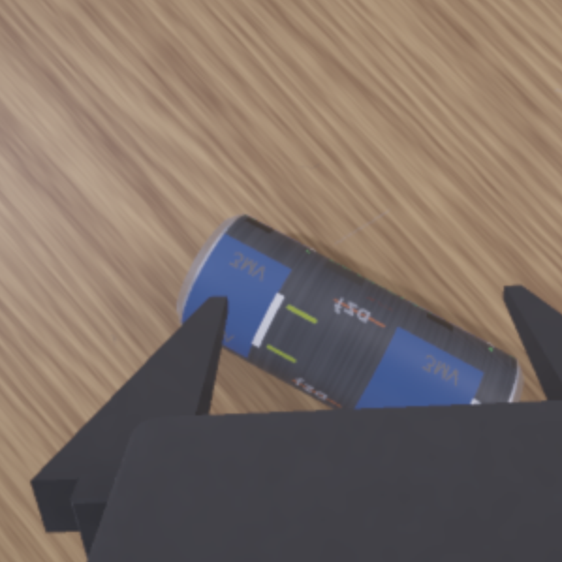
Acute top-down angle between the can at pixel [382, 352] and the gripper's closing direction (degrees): 30
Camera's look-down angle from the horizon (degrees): 83
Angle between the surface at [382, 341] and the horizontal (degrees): 17
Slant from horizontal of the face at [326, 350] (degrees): 12
